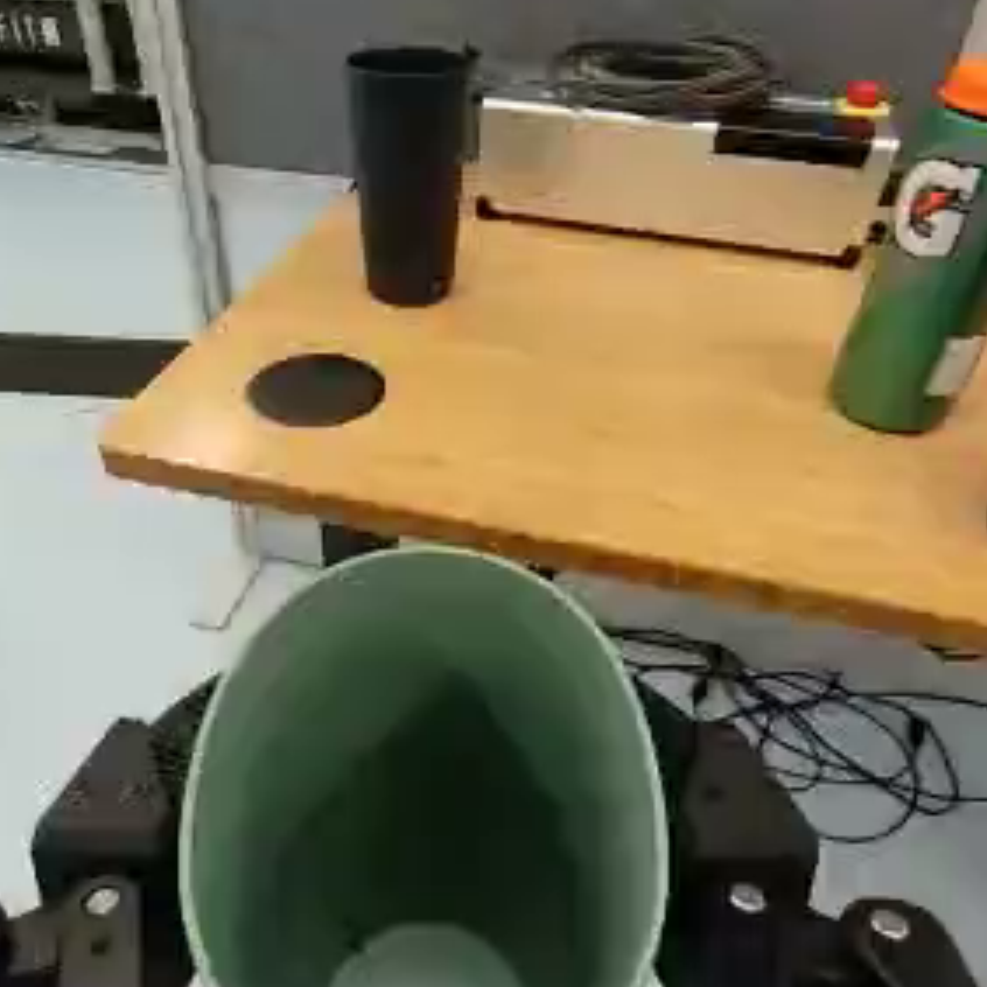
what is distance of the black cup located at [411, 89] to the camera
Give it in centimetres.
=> 54.5 centimetres
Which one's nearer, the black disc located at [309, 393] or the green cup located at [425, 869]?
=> the green cup
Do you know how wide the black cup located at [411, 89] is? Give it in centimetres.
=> 7.2 centimetres
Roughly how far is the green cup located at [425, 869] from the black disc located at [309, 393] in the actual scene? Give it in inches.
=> 15.7 inches
